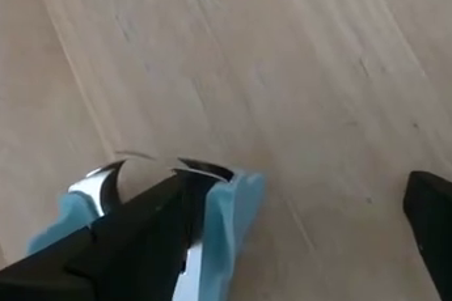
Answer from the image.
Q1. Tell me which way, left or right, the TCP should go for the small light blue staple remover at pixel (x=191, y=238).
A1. left

